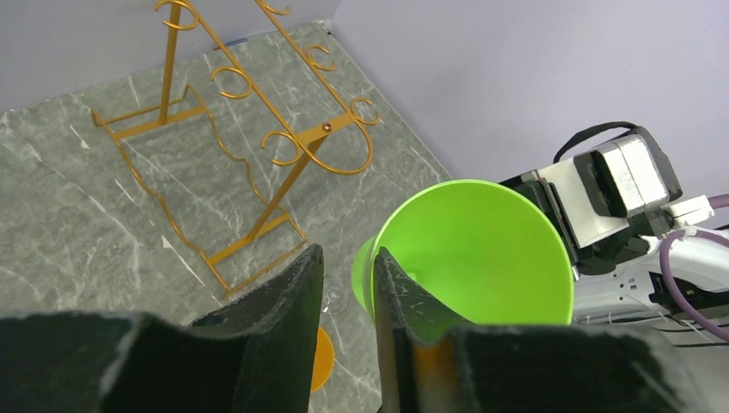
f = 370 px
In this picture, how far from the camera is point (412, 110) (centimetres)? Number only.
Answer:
94.2
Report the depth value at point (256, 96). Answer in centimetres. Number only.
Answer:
74.6
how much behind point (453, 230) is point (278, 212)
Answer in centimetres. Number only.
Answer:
48.5
